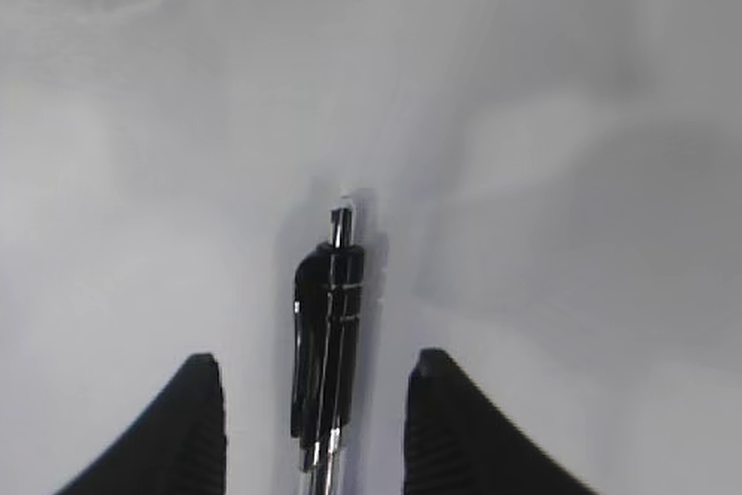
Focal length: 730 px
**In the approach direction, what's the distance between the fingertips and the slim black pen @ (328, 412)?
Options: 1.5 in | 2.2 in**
1.5 in

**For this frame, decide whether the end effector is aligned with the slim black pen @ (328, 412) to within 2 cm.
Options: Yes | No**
No

